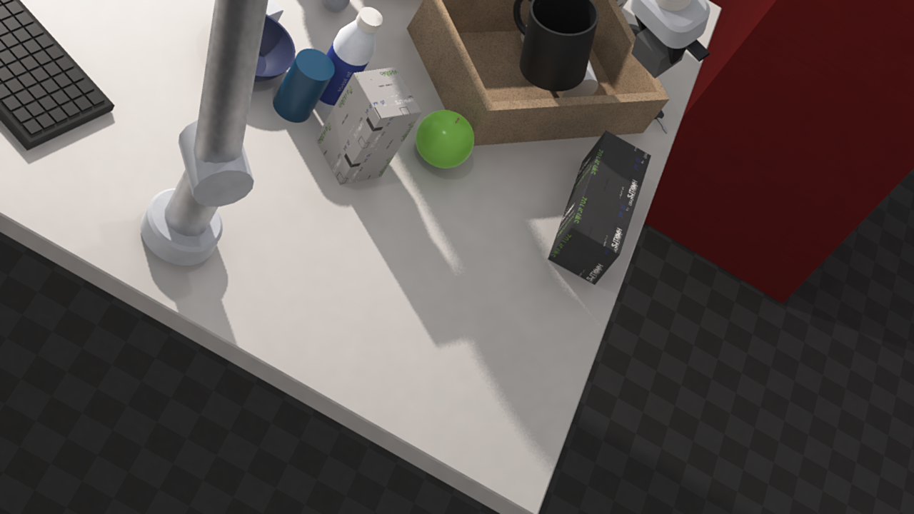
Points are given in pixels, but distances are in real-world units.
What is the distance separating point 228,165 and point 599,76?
0.773 meters

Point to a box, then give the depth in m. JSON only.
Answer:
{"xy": [600, 208], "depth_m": 2.379}

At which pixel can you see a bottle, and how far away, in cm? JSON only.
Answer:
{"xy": [350, 54], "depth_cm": 229.3}

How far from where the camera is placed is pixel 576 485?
3430 mm

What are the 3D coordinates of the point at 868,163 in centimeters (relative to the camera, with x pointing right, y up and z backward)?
(79.3, 17.9, -362.6)

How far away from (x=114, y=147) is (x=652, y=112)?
763 millimetres

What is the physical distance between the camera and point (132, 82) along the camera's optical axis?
226.8 centimetres

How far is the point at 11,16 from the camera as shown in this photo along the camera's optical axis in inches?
87.78

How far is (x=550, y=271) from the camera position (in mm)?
2376

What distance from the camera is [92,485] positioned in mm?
3015

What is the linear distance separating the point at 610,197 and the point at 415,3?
40.4cm

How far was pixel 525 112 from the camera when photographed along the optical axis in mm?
2428

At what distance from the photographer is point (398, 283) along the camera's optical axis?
2.260 meters

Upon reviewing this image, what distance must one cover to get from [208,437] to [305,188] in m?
0.983

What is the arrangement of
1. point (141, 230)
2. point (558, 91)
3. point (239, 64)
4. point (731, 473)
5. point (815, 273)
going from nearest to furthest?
point (239, 64) → point (141, 230) → point (558, 91) → point (731, 473) → point (815, 273)

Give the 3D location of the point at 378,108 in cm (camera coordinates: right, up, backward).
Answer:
(-9.3, 17.5, -222.5)

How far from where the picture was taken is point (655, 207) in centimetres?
386.8

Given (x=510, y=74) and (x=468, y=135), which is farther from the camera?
(x=510, y=74)

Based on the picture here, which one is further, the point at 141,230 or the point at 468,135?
the point at 468,135
